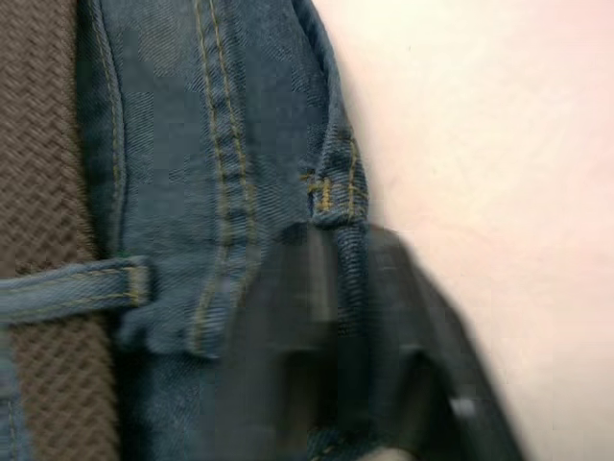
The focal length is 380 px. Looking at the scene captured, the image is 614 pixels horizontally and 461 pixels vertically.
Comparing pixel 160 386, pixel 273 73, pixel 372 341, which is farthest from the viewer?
pixel 273 73

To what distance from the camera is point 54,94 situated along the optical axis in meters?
0.118

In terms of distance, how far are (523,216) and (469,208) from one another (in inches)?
0.49

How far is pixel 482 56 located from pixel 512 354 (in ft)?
0.259

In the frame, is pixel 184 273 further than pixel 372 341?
Yes

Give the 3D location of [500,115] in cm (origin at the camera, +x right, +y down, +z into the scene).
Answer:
(5.2, -2.9, 9.7)

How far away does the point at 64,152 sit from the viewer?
0.365 ft

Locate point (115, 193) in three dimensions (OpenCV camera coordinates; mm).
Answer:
(-57, -10, 113)

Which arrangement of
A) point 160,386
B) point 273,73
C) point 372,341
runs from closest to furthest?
1. point 372,341
2. point 160,386
3. point 273,73

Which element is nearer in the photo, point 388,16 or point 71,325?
point 71,325

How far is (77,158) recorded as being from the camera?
111 mm

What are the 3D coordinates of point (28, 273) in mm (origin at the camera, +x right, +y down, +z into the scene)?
(-71, 12, 97)

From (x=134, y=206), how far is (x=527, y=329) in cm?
10.8

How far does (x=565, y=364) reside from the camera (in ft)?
0.257

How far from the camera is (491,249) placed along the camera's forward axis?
0.089 metres

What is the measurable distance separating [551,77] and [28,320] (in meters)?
0.148

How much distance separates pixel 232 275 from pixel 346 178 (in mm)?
38

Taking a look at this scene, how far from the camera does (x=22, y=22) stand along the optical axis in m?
0.129

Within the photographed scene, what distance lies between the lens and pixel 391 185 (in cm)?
9.9

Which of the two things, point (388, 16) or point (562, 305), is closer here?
point (562, 305)

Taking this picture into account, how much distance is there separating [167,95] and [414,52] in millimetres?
79

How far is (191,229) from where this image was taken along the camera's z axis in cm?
10.3

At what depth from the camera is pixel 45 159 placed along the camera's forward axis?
0.361 ft
